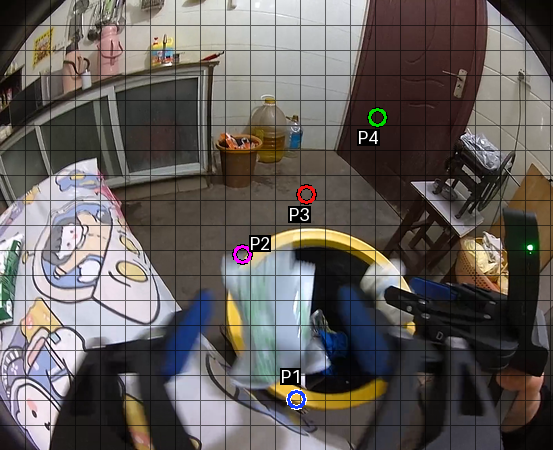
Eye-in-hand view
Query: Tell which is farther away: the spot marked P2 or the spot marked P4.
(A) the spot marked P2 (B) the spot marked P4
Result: B
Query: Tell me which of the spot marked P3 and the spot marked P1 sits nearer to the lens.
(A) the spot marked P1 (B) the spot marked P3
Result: A
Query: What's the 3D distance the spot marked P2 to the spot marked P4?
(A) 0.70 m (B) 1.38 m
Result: B
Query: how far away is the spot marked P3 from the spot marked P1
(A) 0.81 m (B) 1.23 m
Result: B
